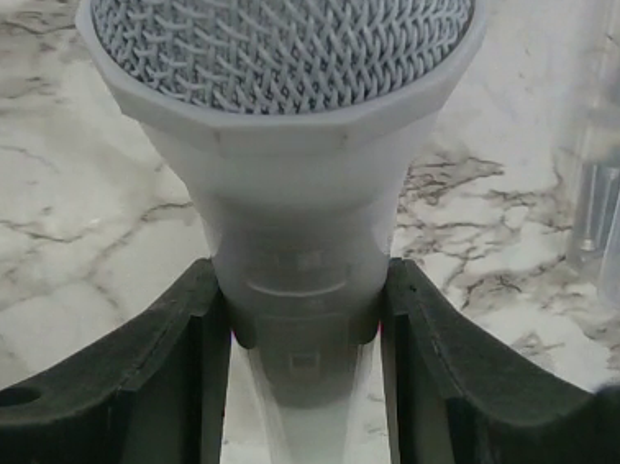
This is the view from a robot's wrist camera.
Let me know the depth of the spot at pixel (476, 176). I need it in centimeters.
24.7cm.
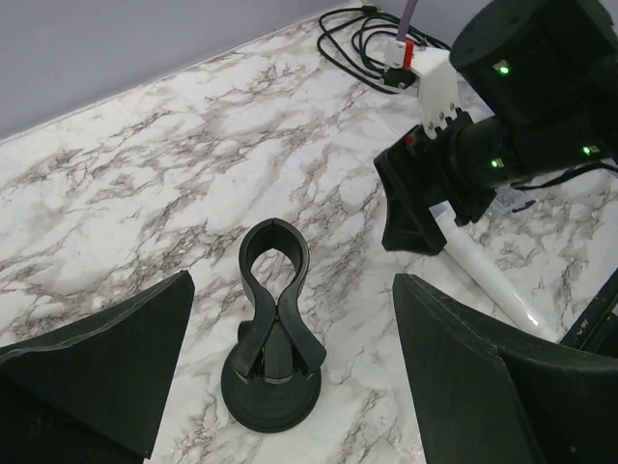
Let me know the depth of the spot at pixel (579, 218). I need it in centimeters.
58.4cm.
